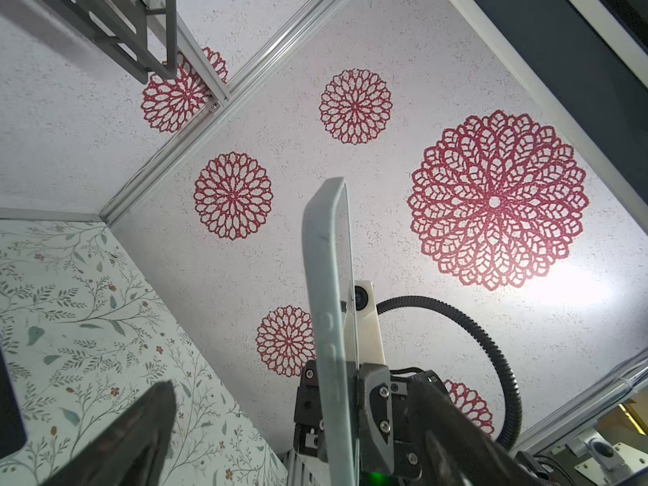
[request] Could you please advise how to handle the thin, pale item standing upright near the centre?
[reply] Grip it gently by its edges.
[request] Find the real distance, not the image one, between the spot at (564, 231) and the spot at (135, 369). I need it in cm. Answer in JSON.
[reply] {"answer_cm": 93.7}
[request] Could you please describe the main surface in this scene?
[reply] It is a pale, speckled surface bordered by metal rails.
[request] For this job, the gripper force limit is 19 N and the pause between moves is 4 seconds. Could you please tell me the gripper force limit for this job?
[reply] The gripper force limit is 19 N.
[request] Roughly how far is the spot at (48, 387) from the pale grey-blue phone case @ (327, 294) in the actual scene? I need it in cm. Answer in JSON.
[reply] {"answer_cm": 44.8}
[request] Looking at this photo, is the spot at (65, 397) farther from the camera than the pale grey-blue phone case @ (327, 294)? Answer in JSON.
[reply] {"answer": true}
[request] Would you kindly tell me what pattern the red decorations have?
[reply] Round, lacy, flower-like pattern
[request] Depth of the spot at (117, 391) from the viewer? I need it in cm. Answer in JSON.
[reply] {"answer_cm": 39.0}
